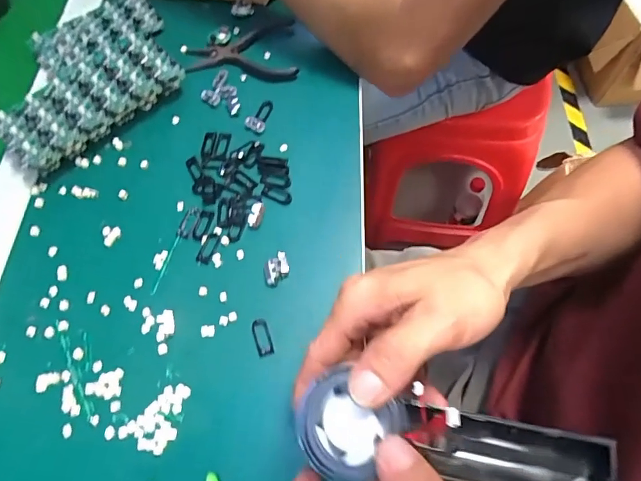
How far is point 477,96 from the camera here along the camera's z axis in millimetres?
682

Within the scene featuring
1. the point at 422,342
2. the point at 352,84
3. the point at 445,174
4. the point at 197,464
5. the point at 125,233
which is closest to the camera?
the point at 422,342

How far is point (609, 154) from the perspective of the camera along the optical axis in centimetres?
32.8

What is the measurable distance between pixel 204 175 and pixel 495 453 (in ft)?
1.004

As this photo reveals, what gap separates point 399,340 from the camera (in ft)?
0.704

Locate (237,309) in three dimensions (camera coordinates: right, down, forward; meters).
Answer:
(-0.064, 0.053, 0.336)

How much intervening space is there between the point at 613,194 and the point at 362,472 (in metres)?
0.242

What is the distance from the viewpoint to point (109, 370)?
1.054ft

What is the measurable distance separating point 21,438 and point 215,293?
0.164m

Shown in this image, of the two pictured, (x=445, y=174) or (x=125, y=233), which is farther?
(x=445, y=174)

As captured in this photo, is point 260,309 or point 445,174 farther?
point 445,174

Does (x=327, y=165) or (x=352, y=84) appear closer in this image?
(x=327, y=165)

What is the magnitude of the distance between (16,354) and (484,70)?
25.96 inches

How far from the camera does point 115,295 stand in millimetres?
346

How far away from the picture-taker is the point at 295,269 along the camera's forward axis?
1.132 ft

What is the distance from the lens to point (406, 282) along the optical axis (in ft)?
0.778

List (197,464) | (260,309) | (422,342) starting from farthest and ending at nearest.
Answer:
(260,309)
(197,464)
(422,342)

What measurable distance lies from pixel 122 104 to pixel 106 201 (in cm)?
9.0

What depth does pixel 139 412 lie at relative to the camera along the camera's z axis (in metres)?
0.308

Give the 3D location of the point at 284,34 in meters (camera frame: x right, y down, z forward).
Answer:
(-0.038, -0.220, 0.462)

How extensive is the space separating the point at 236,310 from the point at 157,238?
99mm

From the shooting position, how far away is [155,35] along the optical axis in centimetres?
47.5

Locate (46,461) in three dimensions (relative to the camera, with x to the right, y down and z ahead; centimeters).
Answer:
(-18.8, 15.1, 29.7)
